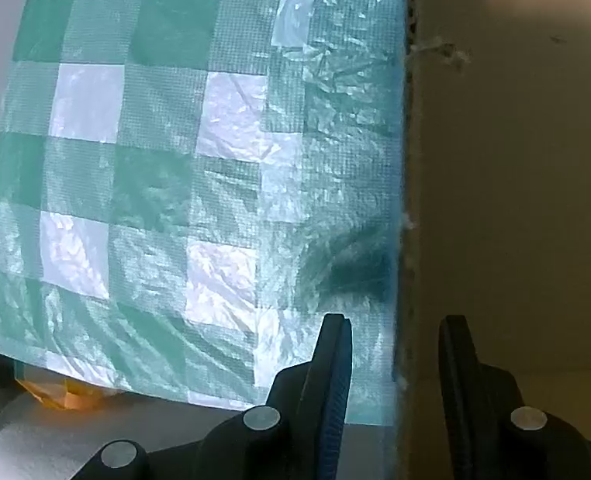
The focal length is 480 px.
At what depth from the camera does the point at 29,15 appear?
0.204m

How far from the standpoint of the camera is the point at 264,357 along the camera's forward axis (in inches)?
8.14

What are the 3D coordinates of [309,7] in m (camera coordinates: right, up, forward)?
(0.003, 0.097, 0.183)

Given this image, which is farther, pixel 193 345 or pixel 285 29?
pixel 193 345

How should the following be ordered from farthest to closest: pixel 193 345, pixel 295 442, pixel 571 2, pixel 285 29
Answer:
pixel 193 345 > pixel 285 29 > pixel 571 2 > pixel 295 442

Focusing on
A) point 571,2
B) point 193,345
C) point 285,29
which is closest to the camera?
point 571,2

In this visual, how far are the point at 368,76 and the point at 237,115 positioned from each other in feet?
0.187

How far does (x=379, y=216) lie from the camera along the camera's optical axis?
0.623ft

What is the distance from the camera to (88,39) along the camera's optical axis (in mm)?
201

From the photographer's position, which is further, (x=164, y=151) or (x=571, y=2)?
(x=164, y=151)

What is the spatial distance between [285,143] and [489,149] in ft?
0.274

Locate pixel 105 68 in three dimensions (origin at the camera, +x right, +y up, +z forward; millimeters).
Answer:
(-93, 77, 201)

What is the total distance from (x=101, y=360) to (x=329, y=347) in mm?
160

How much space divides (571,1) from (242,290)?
17.7cm

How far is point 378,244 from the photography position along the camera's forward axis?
192 mm

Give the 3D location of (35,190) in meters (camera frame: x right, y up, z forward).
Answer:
(-0.134, 0.022, 0.214)

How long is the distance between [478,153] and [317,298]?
0.090 m

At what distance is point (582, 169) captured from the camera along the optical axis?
0.467 ft

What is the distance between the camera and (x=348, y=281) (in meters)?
0.196

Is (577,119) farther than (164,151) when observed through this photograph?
No

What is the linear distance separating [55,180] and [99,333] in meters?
0.076

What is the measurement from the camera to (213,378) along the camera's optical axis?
0.212 m

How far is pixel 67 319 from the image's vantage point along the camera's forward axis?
0.219 metres
